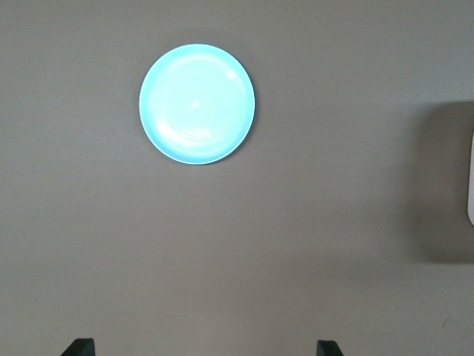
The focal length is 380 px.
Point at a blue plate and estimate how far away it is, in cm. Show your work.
Position in the image: (197, 93)
Endpoints: (196, 45), (196, 164)
Span in pixels = 164 - 45 = 119 px
Physical span: about 18.6 cm
Distance from the camera = focal length * physical span / span in pixels = 380 * 18.6 / 119 = 59.4 cm
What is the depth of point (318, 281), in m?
0.639
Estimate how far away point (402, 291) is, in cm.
63.0
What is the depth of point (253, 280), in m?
0.648
